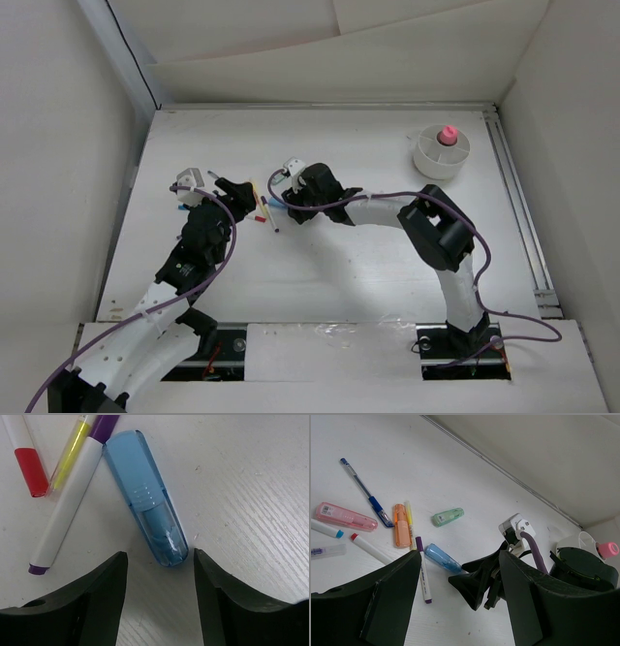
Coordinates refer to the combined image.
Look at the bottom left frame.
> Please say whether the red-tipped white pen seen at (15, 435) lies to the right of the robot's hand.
No
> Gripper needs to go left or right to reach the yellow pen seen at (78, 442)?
Left
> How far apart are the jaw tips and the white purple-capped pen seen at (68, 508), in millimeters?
66 millimeters
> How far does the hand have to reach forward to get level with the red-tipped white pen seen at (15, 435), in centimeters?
6.2 centimeters
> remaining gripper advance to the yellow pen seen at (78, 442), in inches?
2.2 inches
